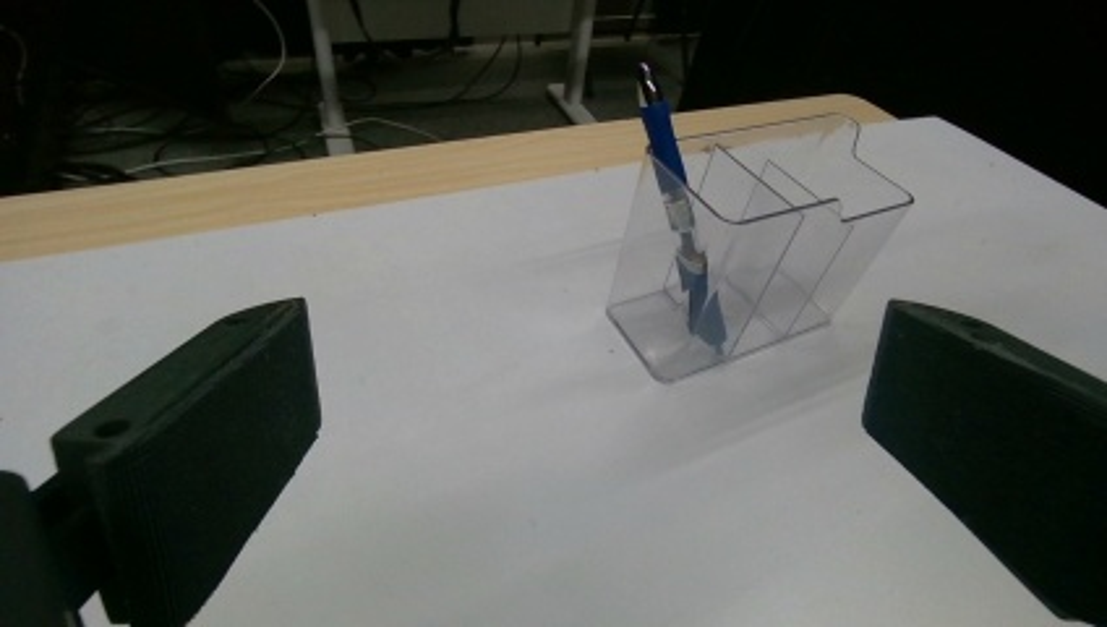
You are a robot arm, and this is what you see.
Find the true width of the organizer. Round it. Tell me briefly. Around 6 inches across.
